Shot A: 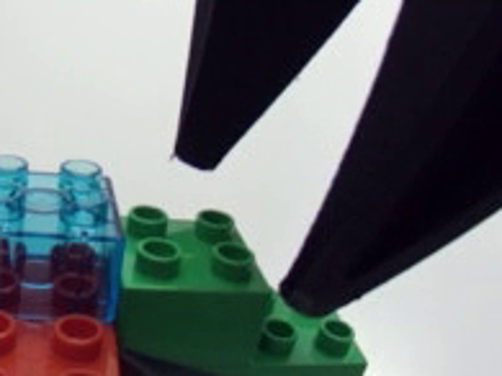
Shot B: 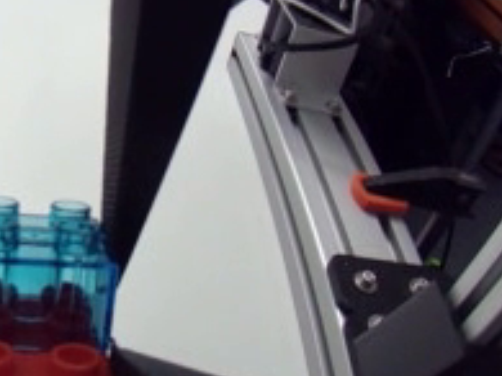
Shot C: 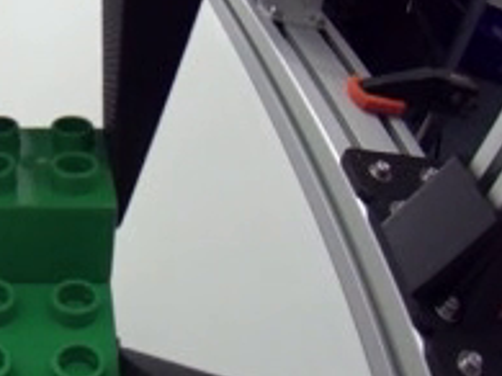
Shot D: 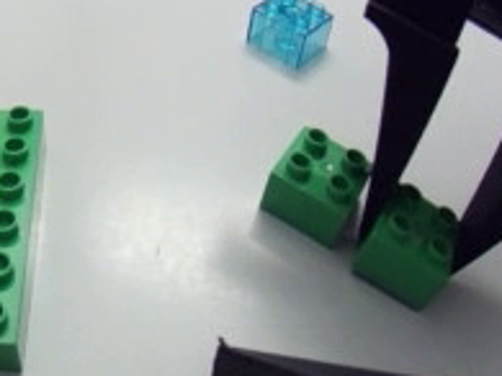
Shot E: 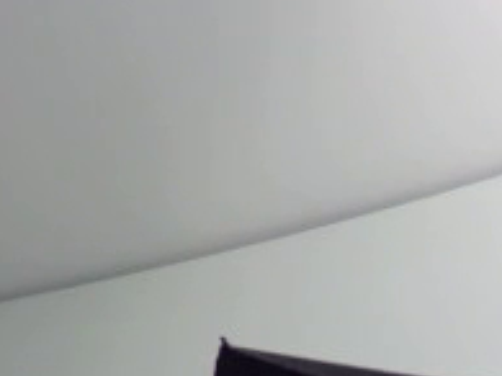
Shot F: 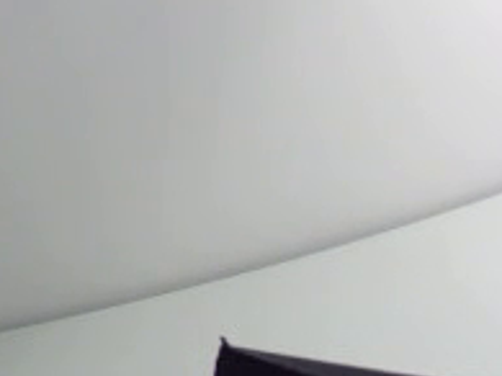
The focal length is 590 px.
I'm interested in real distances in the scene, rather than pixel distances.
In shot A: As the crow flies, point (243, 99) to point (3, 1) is 545 millimeters.
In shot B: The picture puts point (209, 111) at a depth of 480 millimeters.
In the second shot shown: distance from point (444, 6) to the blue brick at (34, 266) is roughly 1898 millimeters
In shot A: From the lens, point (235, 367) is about 123 millimeters away.
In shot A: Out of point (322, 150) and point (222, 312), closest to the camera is point (222, 312).
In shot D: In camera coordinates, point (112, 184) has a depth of 211 millimeters.
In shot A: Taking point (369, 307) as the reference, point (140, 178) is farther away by 59 millimeters.
